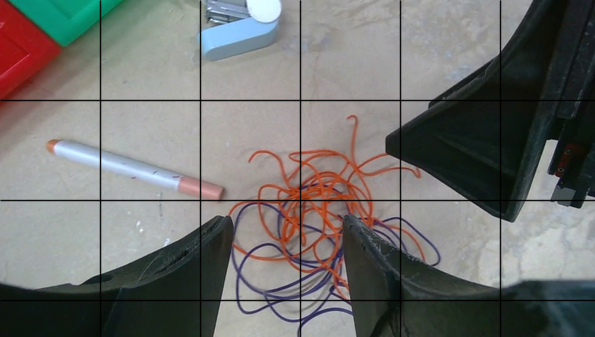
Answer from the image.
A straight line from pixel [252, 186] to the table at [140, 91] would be 11.3 centimeters long.
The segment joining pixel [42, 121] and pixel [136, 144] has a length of 6.5 centimeters.
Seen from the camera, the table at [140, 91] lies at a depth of 23.0 centimeters.
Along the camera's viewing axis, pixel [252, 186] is 23.8 centimeters out.
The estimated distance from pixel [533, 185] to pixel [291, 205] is 23.5 centimeters.
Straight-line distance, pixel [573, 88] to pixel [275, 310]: 21.9 centimeters.
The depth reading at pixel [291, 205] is 24.1 centimeters.
